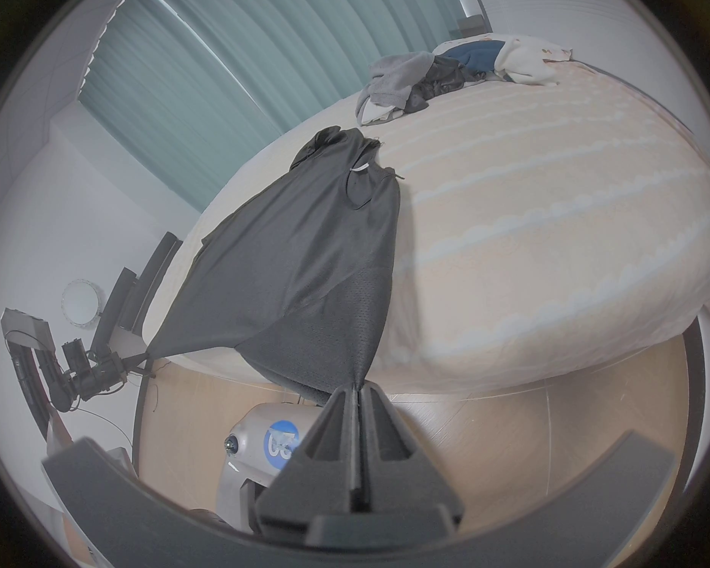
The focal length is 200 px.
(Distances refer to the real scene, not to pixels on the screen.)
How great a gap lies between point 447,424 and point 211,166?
262.0 cm

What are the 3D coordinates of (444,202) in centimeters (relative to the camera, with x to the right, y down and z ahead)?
(9.0, -8.1, 17.9)

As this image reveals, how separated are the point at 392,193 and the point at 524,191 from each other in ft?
0.434

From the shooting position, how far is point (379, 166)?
245 mm

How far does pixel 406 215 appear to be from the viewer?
193 mm

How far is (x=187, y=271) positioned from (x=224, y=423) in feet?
2.333

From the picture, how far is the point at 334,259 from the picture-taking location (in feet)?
0.645

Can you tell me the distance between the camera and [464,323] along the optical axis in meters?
0.127

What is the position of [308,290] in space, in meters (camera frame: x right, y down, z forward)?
(-0.046, 0.007, 0.192)

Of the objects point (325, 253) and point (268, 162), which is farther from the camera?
point (268, 162)

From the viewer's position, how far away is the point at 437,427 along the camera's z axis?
0.401 meters

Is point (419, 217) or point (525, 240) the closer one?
point (525, 240)

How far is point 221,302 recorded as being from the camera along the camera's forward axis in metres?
0.275

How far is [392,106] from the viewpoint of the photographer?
32.4 centimetres

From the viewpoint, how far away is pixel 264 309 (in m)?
0.216

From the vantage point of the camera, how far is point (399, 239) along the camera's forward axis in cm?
18.1

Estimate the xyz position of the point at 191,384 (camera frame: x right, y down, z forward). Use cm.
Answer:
(-106.2, 65.5, 96.2)

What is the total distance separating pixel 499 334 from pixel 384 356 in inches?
3.62

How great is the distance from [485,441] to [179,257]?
1.324m

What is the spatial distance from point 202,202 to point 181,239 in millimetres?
537

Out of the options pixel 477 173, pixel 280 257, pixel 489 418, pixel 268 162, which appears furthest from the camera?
pixel 268 162

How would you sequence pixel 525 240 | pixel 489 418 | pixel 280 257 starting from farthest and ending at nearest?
pixel 489 418, pixel 280 257, pixel 525 240

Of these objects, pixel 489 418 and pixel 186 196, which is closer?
pixel 489 418
